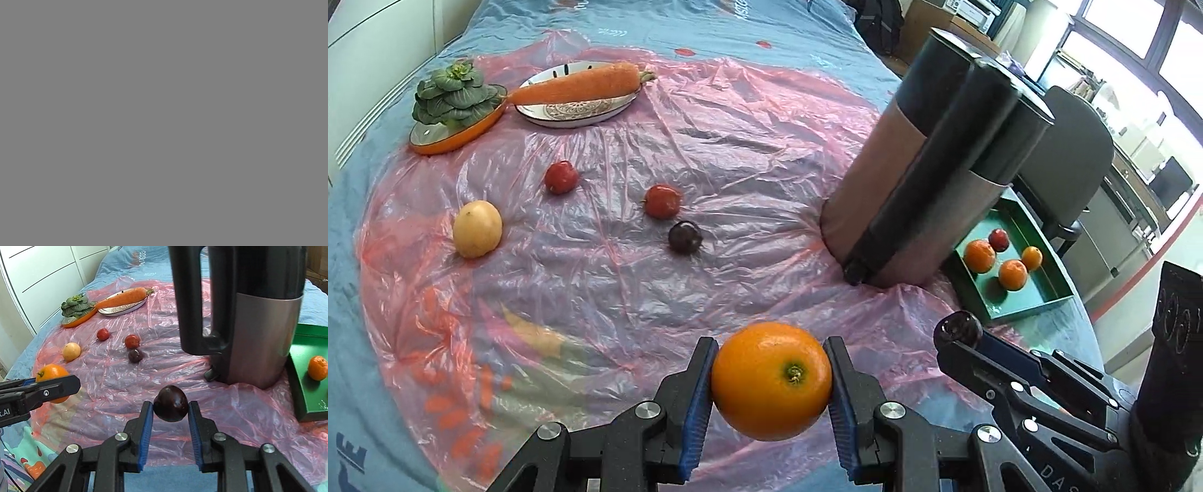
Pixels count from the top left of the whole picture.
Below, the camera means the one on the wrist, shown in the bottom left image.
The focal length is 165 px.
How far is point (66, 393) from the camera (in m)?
0.126
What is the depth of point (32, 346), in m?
0.522
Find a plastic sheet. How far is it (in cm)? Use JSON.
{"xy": [169, 333], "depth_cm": 35.5}
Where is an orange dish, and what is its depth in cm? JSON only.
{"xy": [79, 320], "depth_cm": 51.1}
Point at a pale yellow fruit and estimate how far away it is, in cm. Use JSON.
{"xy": [71, 351], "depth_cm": 36.8}
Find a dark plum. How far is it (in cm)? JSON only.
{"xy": [171, 403], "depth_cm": 11.1}
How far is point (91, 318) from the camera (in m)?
0.522
